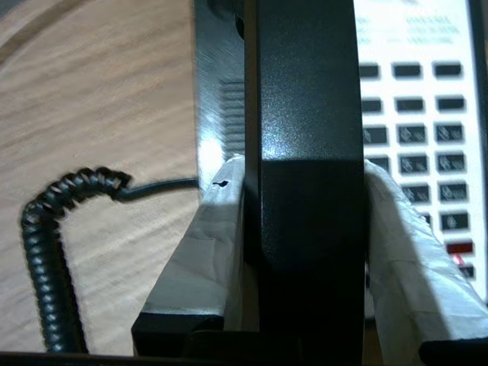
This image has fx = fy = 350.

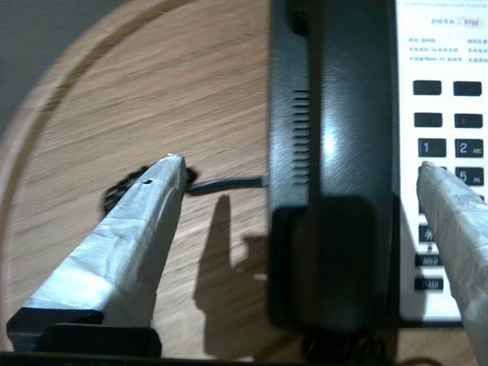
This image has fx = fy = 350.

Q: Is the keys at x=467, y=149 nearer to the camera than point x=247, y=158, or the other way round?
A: the keys at x=467, y=149
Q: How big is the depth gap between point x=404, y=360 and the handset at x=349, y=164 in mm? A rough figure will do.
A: 35 mm
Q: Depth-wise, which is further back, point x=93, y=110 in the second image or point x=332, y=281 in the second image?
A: point x=93, y=110 in the second image
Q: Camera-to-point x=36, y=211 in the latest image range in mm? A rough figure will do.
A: 214 mm
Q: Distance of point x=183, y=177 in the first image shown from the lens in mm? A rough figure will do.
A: 201 mm
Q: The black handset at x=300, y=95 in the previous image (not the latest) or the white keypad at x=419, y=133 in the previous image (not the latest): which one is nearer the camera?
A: the black handset
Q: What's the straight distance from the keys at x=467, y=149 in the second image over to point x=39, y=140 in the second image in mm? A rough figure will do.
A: 243 mm
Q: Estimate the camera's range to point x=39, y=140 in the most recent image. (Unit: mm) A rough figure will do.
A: 219 mm
